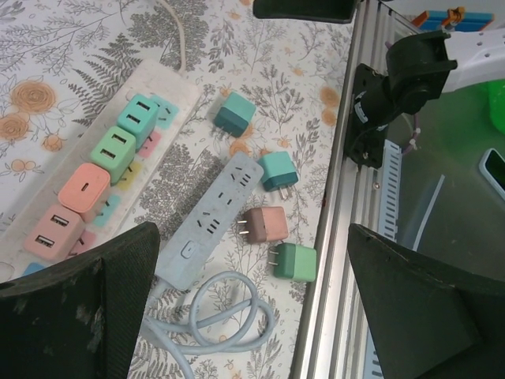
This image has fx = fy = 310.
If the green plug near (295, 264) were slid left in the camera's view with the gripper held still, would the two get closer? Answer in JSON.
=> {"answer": "yes"}
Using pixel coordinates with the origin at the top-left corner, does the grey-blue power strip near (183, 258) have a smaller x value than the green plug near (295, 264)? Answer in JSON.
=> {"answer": "yes"}
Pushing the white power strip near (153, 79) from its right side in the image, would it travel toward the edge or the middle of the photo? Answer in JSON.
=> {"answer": "the edge"}
